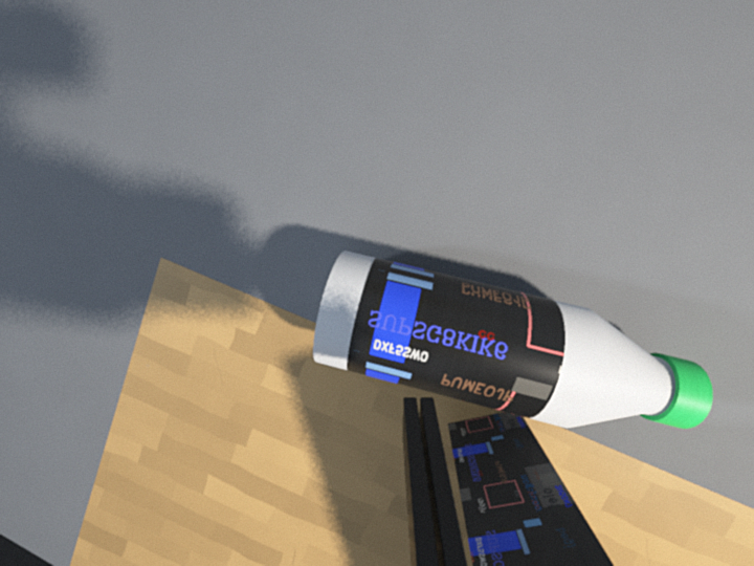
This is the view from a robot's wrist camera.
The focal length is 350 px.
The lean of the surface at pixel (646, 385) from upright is 63°.
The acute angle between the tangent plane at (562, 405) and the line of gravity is 68°.
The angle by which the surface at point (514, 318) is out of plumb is 48°.
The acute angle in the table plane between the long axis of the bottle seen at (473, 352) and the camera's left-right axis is 13°.
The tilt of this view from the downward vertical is 9°.
